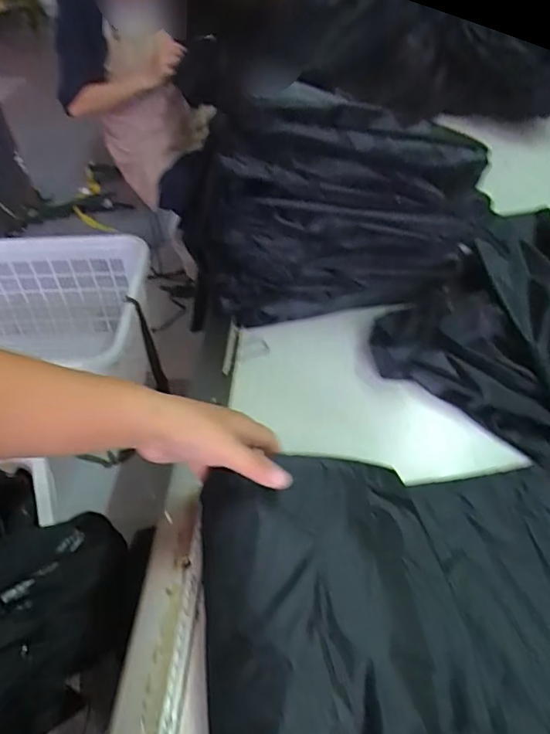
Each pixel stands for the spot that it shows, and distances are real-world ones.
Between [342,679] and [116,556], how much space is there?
69.5 centimetres

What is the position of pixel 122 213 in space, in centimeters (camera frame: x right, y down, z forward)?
(-77.3, -77.7, 251.0)

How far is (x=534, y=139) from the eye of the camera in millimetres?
1204

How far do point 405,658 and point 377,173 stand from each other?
1.495ft

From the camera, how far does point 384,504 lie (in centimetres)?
42.1

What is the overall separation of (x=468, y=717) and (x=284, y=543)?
0.156 m

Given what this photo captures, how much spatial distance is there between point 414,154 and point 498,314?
0.213 metres

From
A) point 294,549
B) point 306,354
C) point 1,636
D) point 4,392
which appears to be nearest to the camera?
point 4,392

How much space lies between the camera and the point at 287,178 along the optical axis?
0.524m

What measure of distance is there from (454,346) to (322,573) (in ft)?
1.095

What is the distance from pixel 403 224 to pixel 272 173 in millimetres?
171

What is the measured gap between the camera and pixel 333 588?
0.351 m

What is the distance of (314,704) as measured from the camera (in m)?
0.305

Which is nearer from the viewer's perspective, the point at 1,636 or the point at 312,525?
the point at 312,525

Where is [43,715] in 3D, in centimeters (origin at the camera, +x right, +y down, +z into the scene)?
(-32.9, 49.7, 70.5)

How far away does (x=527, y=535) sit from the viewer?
434 millimetres

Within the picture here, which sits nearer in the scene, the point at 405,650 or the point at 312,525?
the point at 405,650

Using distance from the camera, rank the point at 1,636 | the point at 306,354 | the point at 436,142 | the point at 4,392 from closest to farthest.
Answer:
the point at 4,392
the point at 436,142
the point at 306,354
the point at 1,636

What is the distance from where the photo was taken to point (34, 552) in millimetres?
840

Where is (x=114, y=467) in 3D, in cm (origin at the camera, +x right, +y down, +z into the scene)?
(-48.2, 30.3, 148.7)

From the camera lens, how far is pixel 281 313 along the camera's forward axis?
2.133 ft

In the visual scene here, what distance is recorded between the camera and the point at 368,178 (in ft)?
1.777

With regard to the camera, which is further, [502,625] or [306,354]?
[306,354]
